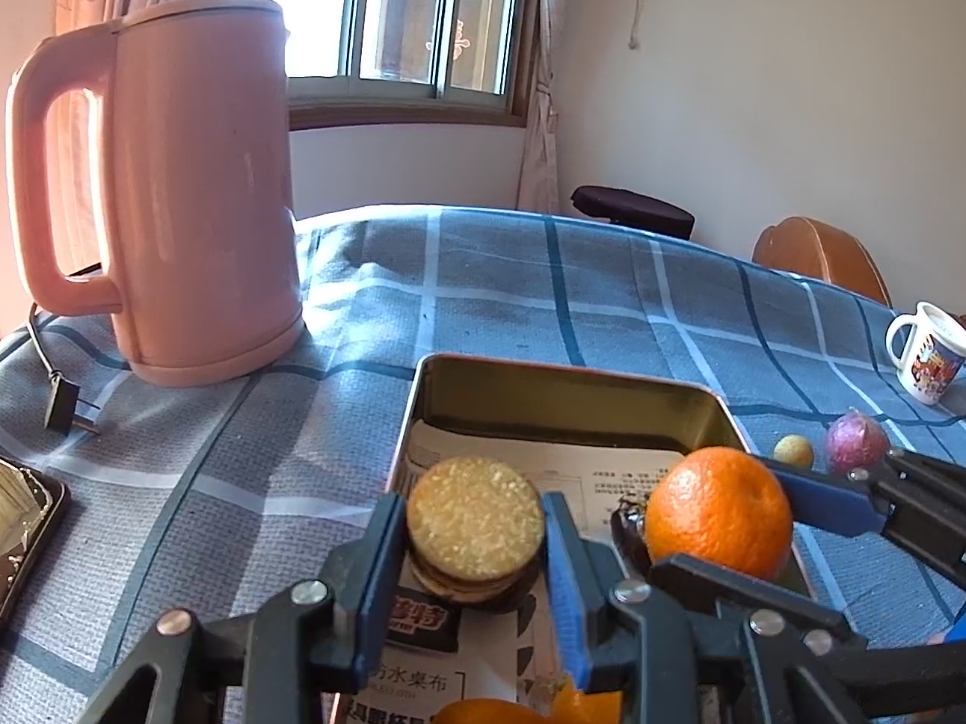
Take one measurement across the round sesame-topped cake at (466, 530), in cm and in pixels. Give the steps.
True size ≈ 3.2 cm
Opposite edges: (408, 530), (544, 530)
Size in pixels = 544 − 408 = 136 px
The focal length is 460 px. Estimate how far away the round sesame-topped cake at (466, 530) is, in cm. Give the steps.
Distance from the camera = focal length × true size / size in pixels = 460 × 3.2 / 136 = 10.8 cm
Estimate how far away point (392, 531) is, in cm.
10.0
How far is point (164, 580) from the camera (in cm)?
13.4
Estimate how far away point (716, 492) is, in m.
0.105
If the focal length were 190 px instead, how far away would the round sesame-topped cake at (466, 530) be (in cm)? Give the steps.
Distance from the camera = focal length × true size / size in pixels = 190 × 3.2 / 136 = 4.5 cm
